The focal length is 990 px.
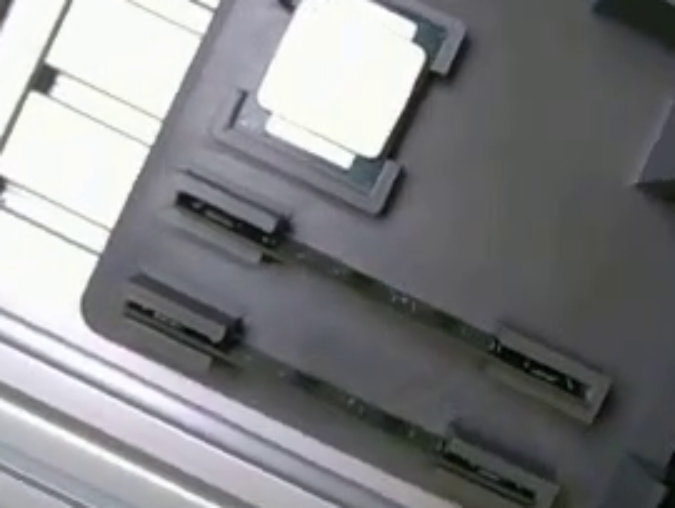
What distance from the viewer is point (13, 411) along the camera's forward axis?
0.33 meters

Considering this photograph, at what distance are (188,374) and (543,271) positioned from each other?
4.67 inches

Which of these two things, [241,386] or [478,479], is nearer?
[478,479]

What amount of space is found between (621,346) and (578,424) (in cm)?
2.8

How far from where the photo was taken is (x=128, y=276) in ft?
1.05

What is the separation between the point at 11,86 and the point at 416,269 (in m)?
0.15

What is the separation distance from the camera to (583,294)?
0.31 meters

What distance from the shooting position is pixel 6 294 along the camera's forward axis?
13.00 inches

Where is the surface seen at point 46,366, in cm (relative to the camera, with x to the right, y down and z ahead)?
(-9.6, 3.7, 32.9)

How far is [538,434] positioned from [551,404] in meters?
0.01

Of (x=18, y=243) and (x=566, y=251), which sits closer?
(x=566, y=251)

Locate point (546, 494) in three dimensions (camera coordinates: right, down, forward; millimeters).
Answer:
(63, 72, 291)

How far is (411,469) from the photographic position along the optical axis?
1.038ft

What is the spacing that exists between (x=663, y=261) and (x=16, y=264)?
0.21 meters

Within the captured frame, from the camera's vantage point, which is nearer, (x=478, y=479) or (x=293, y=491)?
(x=478, y=479)

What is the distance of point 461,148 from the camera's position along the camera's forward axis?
31.1 cm

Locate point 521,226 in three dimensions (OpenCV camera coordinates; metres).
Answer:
(0.058, -0.009, 0.310)

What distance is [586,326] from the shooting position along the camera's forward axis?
1.013 ft

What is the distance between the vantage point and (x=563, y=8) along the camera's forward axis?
0.31 metres

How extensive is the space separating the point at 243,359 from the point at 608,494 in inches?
4.87

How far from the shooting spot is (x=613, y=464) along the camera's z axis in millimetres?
308
